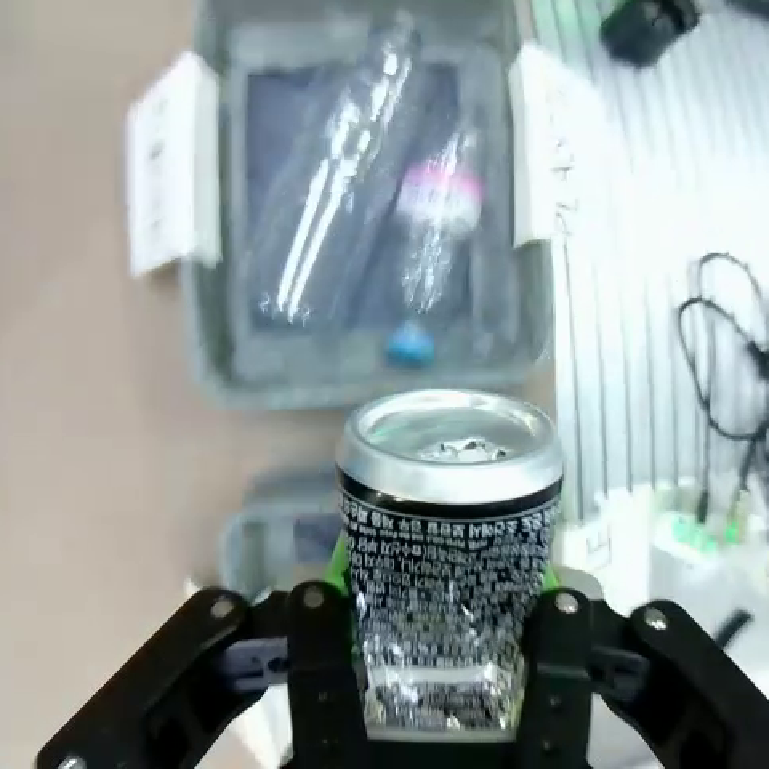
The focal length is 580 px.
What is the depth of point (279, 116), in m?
0.402
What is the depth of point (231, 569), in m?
0.352
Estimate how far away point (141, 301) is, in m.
0.415
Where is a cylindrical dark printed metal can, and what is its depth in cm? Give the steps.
Pixel: (447, 547)
Endpoints: (348, 565), (550, 565)
Apparent size = 550 − 348 = 202 px
Physical size ≈ 3.9 cm
Distance from the camera = focal length × physical size / apparent size = 580 × 3.9 / 202 = 11.2 cm
